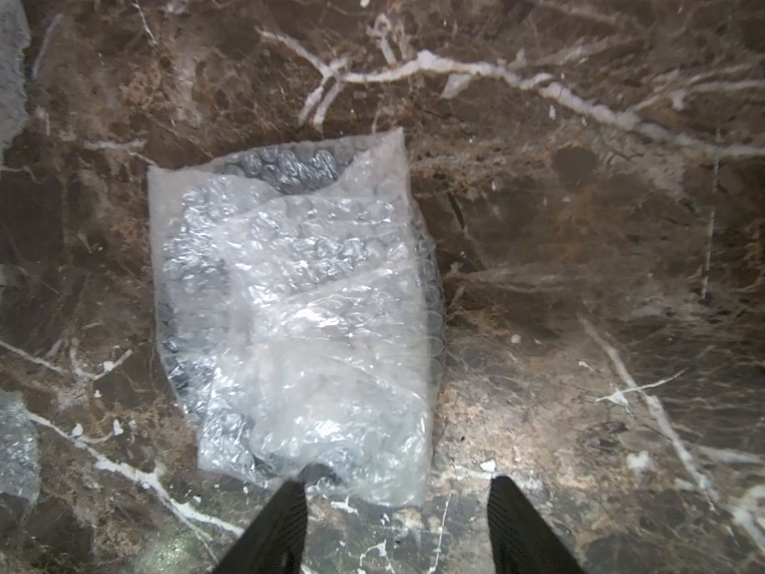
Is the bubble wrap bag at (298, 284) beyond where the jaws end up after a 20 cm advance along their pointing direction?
No.
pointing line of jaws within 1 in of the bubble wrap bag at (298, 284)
No.
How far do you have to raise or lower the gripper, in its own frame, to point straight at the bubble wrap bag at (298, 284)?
Up by 2.7 cm.
